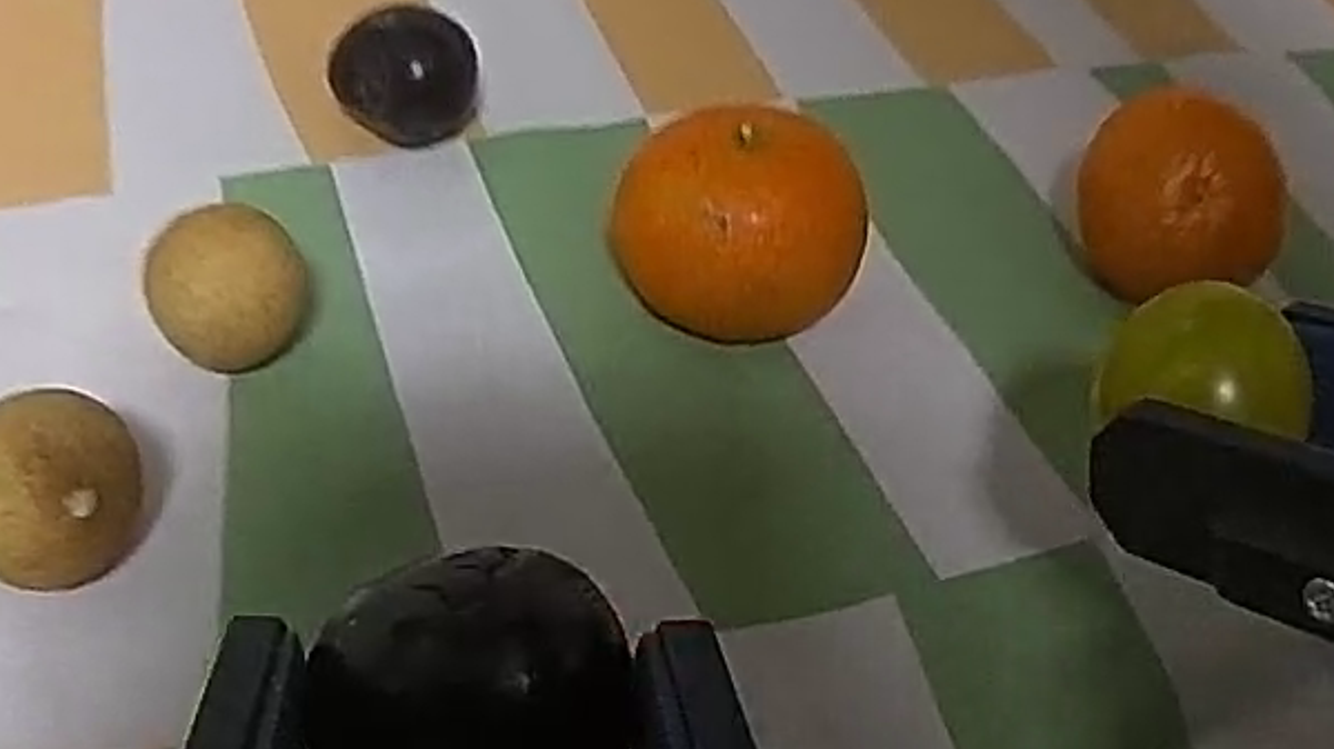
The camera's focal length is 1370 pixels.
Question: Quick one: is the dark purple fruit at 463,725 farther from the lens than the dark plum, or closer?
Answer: closer

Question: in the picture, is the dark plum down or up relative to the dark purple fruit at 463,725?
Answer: up

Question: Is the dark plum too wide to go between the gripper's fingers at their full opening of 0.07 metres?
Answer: no

